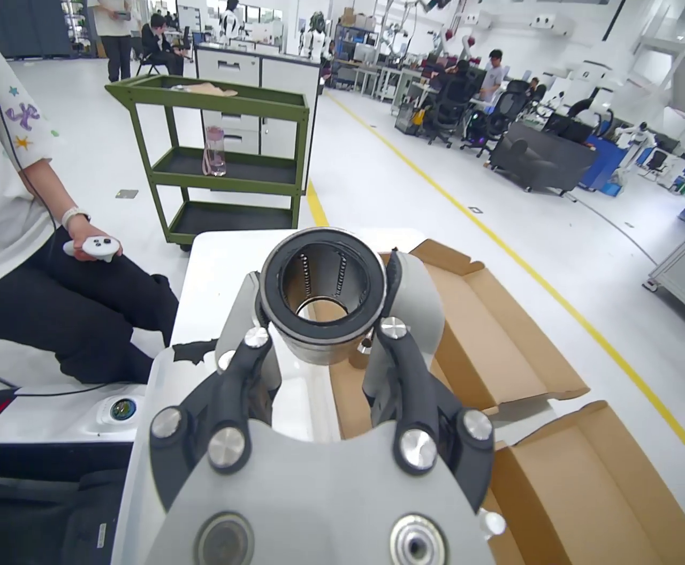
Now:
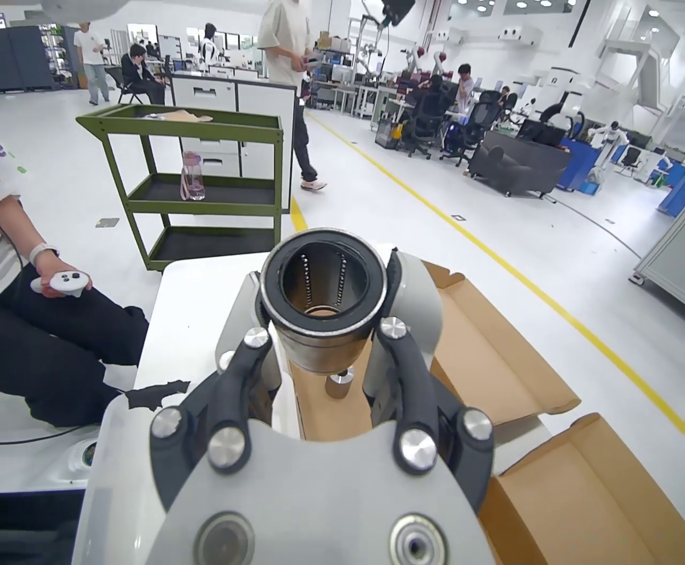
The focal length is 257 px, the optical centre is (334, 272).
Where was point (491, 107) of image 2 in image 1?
[518, 98]
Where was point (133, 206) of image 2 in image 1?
[156, 177]
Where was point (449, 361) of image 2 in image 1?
[468, 342]
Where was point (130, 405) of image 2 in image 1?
[176, 358]
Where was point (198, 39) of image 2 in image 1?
[218, 11]
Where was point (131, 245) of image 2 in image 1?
[152, 217]
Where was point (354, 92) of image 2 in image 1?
[375, 73]
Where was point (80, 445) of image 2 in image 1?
[108, 400]
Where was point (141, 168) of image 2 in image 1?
[164, 140]
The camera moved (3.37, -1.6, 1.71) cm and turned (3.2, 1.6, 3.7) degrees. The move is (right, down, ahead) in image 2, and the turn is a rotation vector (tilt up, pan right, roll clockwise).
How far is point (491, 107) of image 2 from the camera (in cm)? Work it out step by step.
Match in image 1: (518, 98)
Lens distortion: too large to triangulate
Estimated depth ≈ 316.4 cm
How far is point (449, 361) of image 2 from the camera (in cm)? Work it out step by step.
Match in image 1: (468, 342)
Lens distortion: small
Without the rotation = (468, 342) rotated by (-3.2, -1.6, -3.7) degrees = (466, 348)
Parallax in x = 466 − 449 = 17 px
Pixels from centre = 466 − 334 = 132 px
Depth = (focal length × move right − pixels from centre × move ahead) / parallax = (257 × 3.37 − 132 × 1.71) / 17 = (866.09 − 225.72) / 17 = 640.37 / 17 = 37.7 cm
